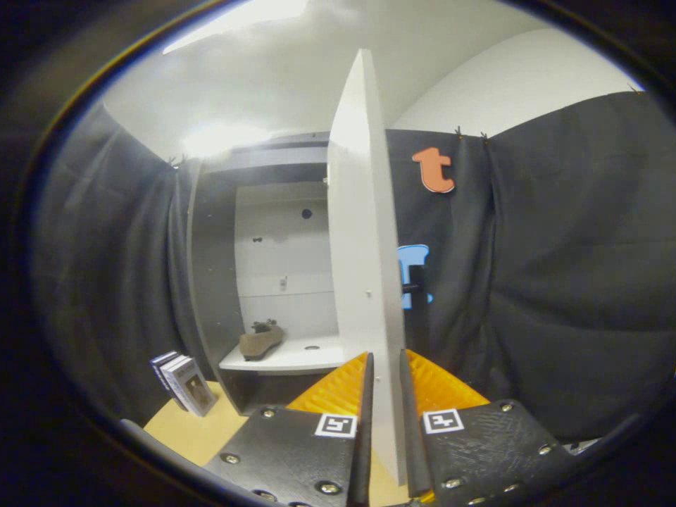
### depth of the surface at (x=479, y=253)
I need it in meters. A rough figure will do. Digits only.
0.90

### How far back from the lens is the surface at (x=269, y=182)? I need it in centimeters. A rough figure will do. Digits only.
75

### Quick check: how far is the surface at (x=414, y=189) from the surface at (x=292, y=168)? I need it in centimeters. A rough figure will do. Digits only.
59

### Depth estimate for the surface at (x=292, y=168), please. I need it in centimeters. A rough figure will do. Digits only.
55

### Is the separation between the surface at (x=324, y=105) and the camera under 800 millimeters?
No.

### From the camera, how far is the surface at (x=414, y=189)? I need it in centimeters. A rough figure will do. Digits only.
94

